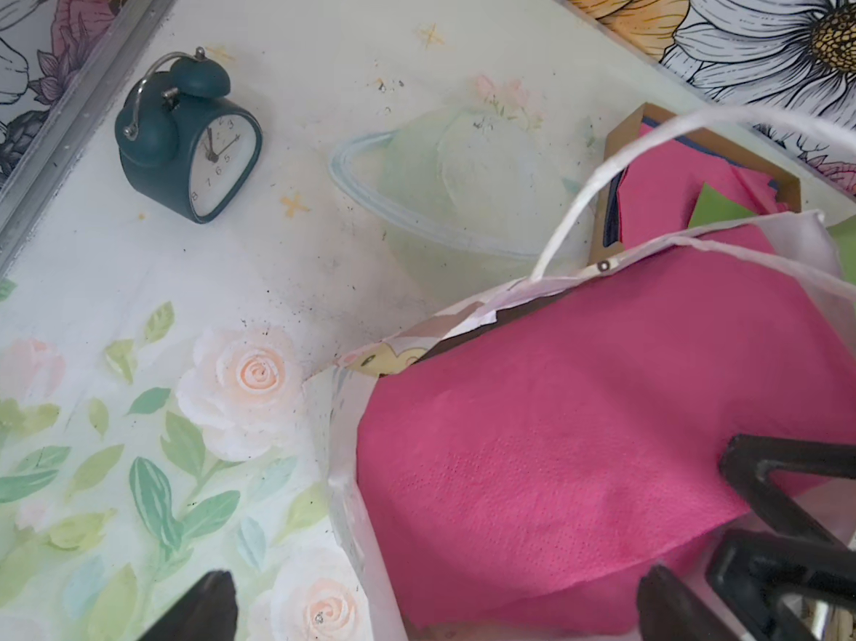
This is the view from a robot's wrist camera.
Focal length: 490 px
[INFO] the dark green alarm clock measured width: 3.7 in
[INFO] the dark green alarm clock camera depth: 12.2 in
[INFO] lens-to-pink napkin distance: 7.8 in
